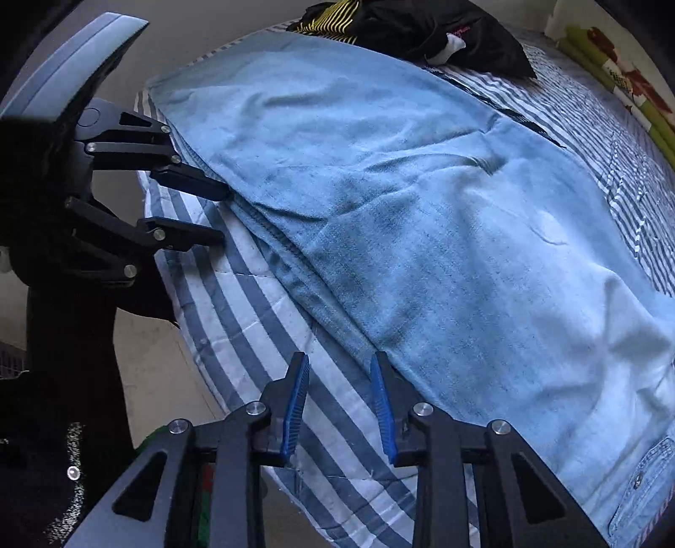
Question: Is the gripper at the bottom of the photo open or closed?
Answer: The gripper at the bottom of the photo is open.

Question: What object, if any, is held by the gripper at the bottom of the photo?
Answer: Nothing

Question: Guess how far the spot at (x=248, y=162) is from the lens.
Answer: It's about 17.0 cm away.

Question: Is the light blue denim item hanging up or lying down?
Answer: Lying down

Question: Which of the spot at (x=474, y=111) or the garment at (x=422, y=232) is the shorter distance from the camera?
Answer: That's the garment at (x=422, y=232).

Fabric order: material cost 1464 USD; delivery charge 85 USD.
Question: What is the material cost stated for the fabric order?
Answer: The stated material cost is 1464 USD.

